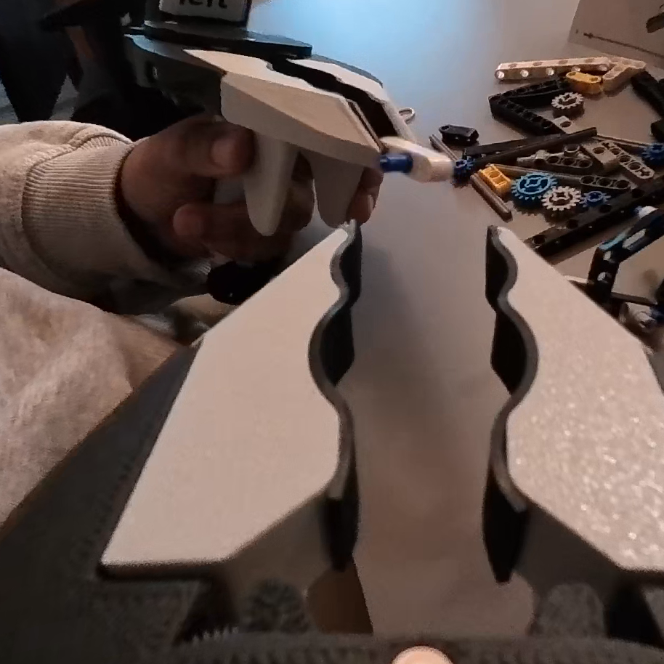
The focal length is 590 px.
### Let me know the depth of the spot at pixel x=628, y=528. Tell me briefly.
From the lens, the spot at pixel x=628, y=528 is about 6 cm away.

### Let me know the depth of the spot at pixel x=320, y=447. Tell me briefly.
From the lens, the spot at pixel x=320, y=447 is about 8 cm away.

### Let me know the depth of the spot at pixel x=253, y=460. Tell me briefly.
From the lens, the spot at pixel x=253, y=460 is about 8 cm away.

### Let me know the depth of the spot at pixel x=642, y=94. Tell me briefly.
From the lens, the spot at pixel x=642, y=94 is about 29 cm away.

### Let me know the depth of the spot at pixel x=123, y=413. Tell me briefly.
From the lens, the spot at pixel x=123, y=413 is about 9 cm away.

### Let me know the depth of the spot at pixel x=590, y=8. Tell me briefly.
From the lens, the spot at pixel x=590, y=8 is about 33 cm away.

